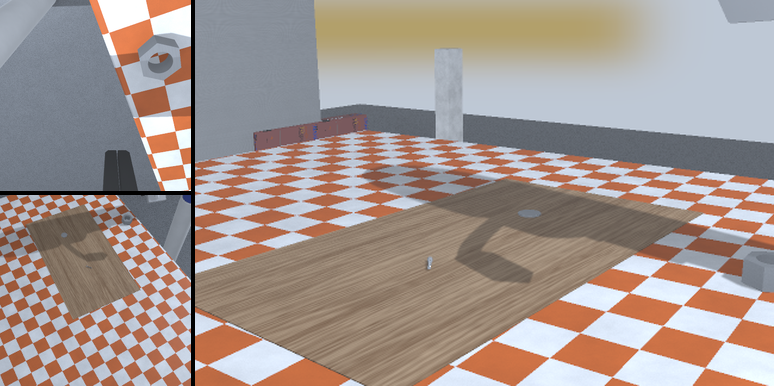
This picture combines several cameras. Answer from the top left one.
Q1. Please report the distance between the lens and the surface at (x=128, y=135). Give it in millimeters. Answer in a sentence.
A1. Looking through the camera, the surface at (x=128, y=135) is about 1231 mm away.

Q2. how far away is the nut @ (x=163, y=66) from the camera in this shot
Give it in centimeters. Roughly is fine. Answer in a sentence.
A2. From the viewpoint of this photo, the nut @ (x=163, y=66) is 22 cm away.

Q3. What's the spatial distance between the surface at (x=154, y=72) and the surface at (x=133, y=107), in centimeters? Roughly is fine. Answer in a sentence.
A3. The vector from the surface at (x=154, y=72) to the surface at (x=133, y=107) has a length of 7 cm.

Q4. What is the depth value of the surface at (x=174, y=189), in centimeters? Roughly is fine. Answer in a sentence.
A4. Relative to the camera, the surface at (x=174, y=189) sits at a depth of 39 cm.

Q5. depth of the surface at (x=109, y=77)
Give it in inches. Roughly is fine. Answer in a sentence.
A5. The depth of the surface at (x=109, y=77) is 39 in.

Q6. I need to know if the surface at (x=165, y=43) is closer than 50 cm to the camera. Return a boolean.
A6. true

